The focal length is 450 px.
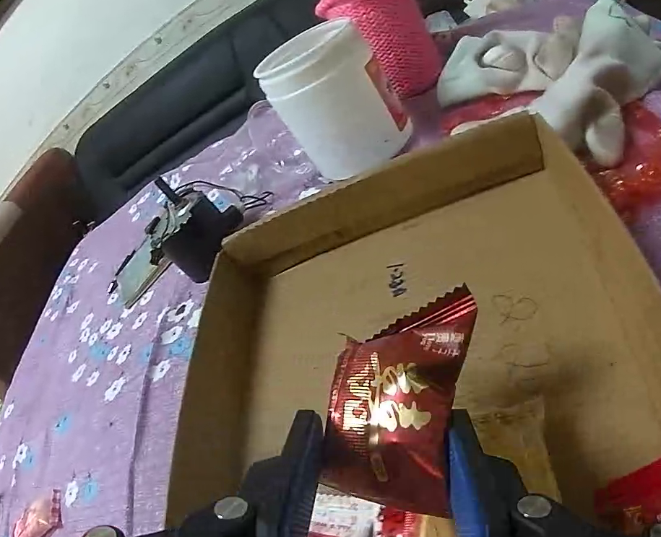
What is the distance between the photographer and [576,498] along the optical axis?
0.391ft

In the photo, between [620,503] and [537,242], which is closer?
[620,503]

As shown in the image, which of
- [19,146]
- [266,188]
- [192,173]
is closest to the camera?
[266,188]

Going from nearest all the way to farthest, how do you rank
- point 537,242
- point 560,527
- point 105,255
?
point 560,527
point 537,242
point 105,255

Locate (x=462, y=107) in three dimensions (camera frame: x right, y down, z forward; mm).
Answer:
(98, -126, 315)

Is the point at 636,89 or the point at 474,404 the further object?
the point at 636,89

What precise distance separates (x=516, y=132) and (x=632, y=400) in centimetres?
14.7

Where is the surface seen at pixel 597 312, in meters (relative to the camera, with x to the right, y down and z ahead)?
(0.110, 0.017, 0.159)

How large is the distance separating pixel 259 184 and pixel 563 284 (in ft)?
1.003

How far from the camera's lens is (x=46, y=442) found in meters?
0.354

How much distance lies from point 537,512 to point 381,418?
0.161 ft

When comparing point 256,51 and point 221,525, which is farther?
point 256,51

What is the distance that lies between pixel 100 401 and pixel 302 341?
0.223m

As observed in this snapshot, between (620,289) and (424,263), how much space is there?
102 mm

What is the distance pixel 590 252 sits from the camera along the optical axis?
17.6 centimetres

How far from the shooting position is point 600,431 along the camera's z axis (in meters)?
0.129

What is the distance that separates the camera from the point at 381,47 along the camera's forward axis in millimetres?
348

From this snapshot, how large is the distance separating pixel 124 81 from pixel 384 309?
68.83 inches

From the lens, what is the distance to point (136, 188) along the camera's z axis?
151.4 centimetres

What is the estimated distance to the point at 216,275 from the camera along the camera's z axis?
0.881 ft

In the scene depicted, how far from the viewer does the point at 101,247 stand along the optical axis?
626 mm

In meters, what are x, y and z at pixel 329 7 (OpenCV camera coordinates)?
(-0.007, -0.230, 0.343)

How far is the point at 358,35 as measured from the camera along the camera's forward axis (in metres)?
0.284
